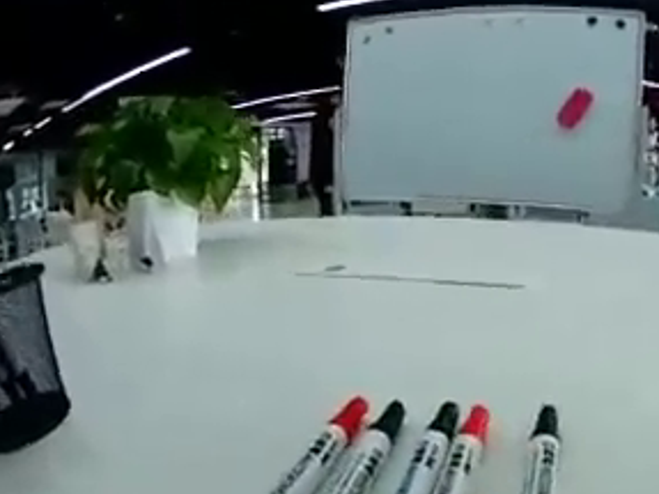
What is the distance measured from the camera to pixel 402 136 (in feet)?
4.786

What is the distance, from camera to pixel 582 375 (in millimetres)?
269

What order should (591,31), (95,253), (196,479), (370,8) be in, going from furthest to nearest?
(370,8), (591,31), (95,253), (196,479)

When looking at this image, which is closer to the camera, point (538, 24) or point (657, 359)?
point (657, 359)

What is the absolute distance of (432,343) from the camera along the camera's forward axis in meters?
0.351

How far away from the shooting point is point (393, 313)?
43.4cm

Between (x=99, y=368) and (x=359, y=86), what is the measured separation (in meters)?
1.310

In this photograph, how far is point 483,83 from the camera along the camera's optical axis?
4.277 feet

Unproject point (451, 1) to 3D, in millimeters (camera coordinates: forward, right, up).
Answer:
(4132, 929, 2382)

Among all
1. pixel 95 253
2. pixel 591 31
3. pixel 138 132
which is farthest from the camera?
pixel 591 31

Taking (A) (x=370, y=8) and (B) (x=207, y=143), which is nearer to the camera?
(B) (x=207, y=143)

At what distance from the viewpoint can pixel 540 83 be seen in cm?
121.5

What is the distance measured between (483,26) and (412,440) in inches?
53.00

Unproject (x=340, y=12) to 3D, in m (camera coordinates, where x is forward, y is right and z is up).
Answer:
(4.536, -0.074, 2.358)

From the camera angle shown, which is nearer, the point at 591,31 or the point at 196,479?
the point at 196,479

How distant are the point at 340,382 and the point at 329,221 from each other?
891 millimetres

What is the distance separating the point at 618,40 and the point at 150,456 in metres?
1.376

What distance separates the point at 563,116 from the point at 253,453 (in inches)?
49.60

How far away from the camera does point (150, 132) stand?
778mm

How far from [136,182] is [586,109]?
1.102m

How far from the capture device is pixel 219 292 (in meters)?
0.588

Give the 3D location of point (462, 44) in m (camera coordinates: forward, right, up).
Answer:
(1.319, 0.341, 0.610)

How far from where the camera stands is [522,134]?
49.84 inches
